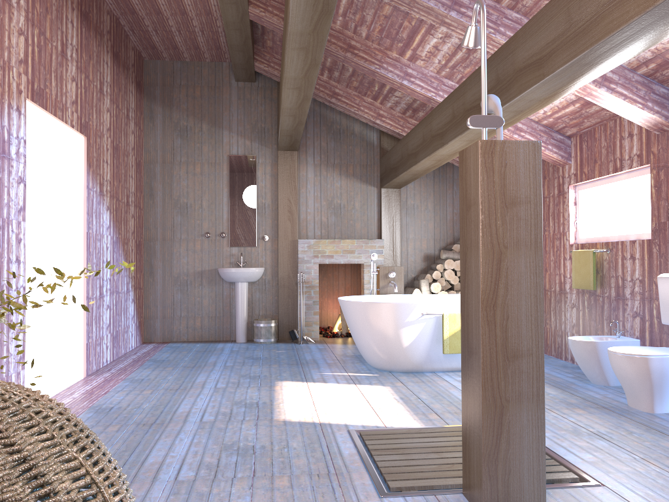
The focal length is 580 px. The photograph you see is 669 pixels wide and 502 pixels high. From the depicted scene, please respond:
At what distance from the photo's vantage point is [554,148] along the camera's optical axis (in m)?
5.68

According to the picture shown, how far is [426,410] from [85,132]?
12.4ft

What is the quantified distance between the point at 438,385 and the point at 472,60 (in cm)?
278

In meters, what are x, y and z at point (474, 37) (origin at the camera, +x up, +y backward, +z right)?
(0.99, -2.70, 0.65)

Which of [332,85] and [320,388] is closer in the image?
[320,388]

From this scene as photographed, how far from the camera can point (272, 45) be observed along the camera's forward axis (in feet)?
22.1

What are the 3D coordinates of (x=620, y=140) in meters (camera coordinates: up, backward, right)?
(0.93, -4.88, 2.41)

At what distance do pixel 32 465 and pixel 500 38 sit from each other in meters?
3.93

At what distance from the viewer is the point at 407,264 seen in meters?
7.81

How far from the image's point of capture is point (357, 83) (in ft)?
22.1

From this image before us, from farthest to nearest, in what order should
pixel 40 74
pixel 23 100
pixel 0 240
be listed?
pixel 40 74, pixel 23 100, pixel 0 240

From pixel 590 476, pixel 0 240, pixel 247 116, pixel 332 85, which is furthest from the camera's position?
pixel 247 116

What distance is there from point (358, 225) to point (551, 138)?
2839 millimetres

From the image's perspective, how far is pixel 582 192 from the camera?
18.6 feet

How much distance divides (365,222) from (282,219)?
1.11m

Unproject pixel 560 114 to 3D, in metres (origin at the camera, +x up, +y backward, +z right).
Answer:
(1.25, -5.29, 2.06)

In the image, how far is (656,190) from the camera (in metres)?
4.41

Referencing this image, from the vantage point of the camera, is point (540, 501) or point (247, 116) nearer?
point (540, 501)

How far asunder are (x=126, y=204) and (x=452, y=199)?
4.19m

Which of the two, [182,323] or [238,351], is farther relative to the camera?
[182,323]

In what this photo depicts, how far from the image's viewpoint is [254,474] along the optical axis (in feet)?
9.00

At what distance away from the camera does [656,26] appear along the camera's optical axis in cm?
242

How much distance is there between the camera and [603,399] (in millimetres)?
4192
